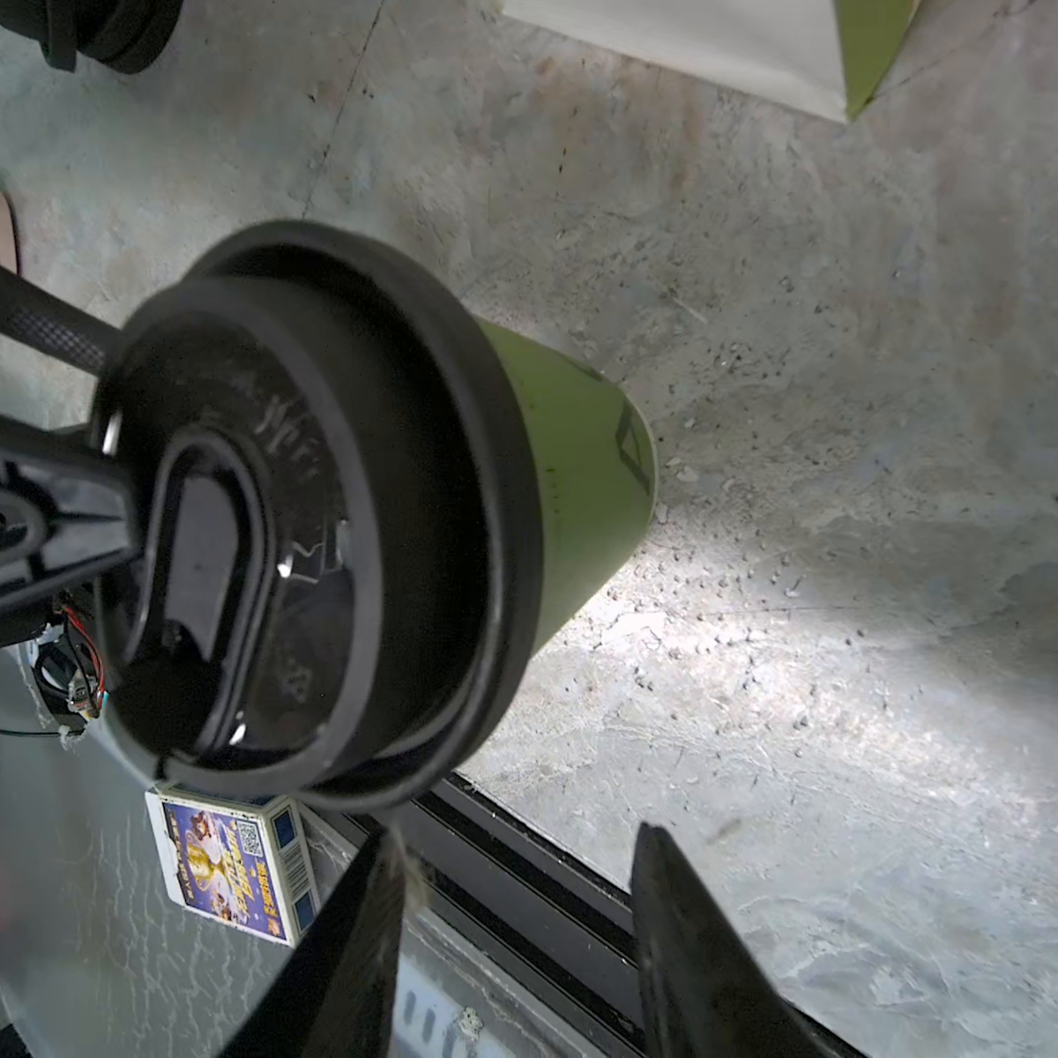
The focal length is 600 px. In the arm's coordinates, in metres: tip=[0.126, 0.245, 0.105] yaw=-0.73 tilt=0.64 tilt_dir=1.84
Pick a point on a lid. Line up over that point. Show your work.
Lid: pixel (342, 513)
Going straight down, the gripper lands at: (684, 659)
Error right in the picture ≈ -0.009 m
Error up in the picture ≈ 0.054 m
Picture right, in the arm's axes = (cos(yaw), sin(yaw)) = (cos(-0.73), sin(-0.73)) = (0.745, -0.667)
Picture up, in the arm's axes = (-sin(yaw), cos(yaw)) = (0.667, 0.745)
Move = error right * picture right + error up * picture up = -0.009 * (0.745, -0.667) + 0.054 * (0.667, 0.745) = (0.029, 0.046) m
Goal = tip + move = (0.126, 0.245) + (0.029, 0.046) = (0.155, 0.291) m
Length of the move = sqrt(0.029^2 + 0.046^2) = 0.054 m
Lined up before moving (within 0.02 m)? 0.054 >= 0.02, so no
